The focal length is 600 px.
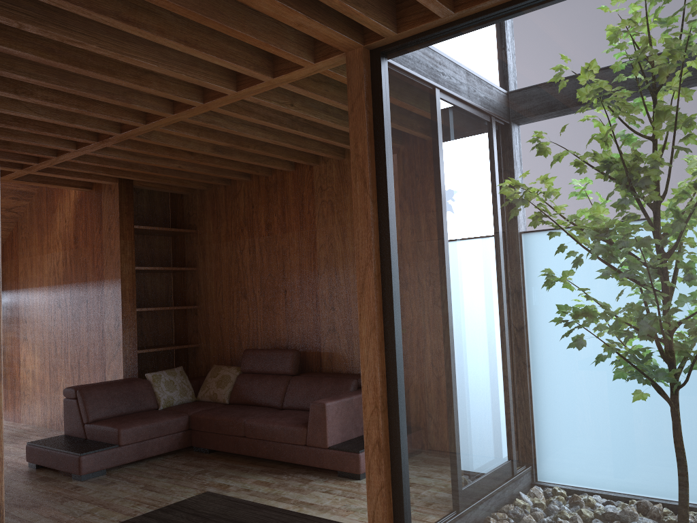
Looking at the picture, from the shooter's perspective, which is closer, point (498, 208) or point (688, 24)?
point (688, 24)

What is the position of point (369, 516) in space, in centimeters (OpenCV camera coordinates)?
(5, 112, 269)

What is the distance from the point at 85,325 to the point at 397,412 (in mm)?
4093

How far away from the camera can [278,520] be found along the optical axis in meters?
1.18

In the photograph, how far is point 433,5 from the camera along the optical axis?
2405 millimetres

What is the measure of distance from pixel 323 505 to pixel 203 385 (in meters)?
2.33

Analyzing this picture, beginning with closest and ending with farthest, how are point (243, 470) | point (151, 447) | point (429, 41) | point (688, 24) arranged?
point (688, 24)
point (429, 41)
point (243, 470)
point (151, 447)

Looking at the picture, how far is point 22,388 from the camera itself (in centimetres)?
645

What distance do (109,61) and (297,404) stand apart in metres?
2.79

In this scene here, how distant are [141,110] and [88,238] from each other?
2.64 meters

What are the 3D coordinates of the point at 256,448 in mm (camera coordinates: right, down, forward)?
(-738, 1325, 4361)

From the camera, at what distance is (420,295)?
265cm

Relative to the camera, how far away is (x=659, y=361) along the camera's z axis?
207 cm

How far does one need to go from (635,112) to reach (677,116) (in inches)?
5.5

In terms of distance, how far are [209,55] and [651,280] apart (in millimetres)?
2099

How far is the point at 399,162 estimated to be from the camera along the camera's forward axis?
2726 mm

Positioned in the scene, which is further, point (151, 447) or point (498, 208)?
point (151, 447)

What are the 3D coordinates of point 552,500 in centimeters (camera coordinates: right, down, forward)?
(73, 89, 229)

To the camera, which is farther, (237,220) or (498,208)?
(237,220)

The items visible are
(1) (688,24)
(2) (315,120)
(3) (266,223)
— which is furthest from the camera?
(3) (266,223)

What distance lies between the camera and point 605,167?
219 cm

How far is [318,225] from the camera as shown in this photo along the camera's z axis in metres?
5.09

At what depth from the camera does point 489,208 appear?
96.8 inches
